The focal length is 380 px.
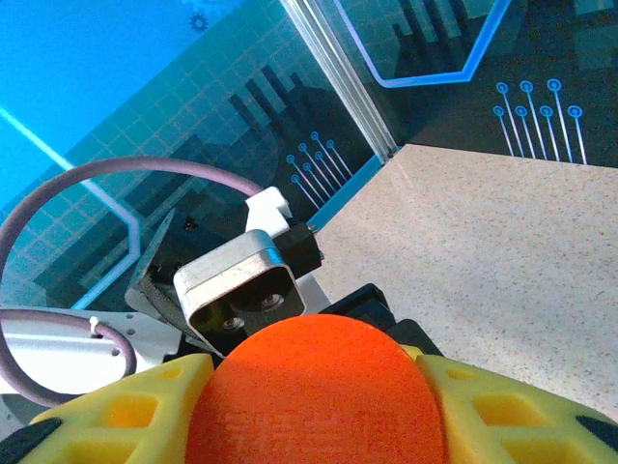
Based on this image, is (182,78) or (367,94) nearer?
(182,78)

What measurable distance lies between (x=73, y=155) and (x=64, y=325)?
455mm

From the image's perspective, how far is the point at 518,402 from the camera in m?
0.070

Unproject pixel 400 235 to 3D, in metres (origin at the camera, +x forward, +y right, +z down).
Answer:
(0.634, 0.150, -0.001)

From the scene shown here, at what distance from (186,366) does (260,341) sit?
0.019m

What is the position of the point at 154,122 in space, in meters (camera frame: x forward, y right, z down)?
(0.661, -0.273, -0.200)

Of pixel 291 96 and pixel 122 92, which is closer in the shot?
pixel 122 92

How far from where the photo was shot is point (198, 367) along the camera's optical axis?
0.082m

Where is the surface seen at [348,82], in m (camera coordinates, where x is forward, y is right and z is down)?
(0.783, 0.078, -0.318)

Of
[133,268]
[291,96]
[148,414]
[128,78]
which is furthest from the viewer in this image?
[291,96]

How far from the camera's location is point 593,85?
0.431 m

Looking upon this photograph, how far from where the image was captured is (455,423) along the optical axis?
67mm

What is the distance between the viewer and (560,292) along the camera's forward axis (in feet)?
1.367

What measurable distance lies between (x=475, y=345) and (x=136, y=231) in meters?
0.591

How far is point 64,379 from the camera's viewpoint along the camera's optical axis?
0.266m

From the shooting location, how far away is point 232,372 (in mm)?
75

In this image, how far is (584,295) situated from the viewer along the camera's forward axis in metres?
0.400

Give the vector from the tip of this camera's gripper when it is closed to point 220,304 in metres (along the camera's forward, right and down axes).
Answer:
(0.056, -0.037, -0.008)

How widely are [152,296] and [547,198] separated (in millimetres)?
518

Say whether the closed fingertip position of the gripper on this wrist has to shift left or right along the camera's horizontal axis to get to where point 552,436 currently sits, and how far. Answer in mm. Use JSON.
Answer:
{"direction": "right", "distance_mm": 36}

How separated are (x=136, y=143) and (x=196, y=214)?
0.543ft

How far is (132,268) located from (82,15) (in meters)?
0.422

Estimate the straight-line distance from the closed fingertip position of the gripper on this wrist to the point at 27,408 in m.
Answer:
0.342

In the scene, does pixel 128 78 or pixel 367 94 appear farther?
pixel 367 94

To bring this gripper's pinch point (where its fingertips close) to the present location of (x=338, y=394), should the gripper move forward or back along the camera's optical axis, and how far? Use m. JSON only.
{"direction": "back", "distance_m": 0.022}

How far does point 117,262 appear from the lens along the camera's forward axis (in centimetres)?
69.5

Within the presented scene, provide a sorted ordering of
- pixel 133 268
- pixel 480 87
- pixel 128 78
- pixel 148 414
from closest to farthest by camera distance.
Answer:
pixel 148 414 → pixel 480 87 → pixel 128 78 → pixel 133 268
